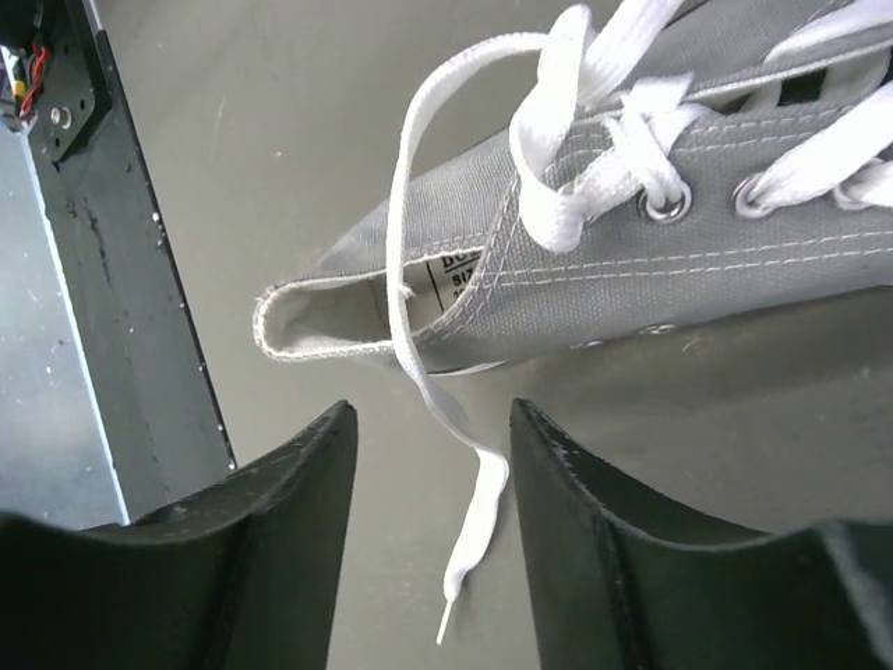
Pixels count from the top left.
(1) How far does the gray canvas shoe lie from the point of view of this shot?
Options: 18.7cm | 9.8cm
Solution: 9.8cm
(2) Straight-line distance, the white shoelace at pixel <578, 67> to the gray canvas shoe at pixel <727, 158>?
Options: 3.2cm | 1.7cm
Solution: 3.2cm
